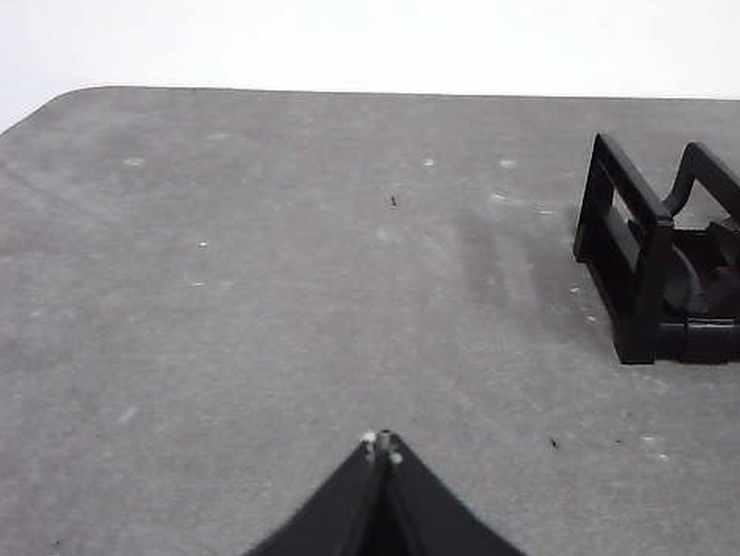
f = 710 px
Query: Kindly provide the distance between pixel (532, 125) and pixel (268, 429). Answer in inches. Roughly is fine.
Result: 18 in
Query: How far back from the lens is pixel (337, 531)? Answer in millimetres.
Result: 90 mm
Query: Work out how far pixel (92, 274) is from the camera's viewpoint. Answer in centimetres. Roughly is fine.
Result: 42 cm
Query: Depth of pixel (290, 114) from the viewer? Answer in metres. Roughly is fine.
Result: 0.69 m
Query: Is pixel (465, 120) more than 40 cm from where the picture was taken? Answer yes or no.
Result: yes
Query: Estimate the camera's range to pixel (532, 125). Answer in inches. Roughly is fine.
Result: 26 in
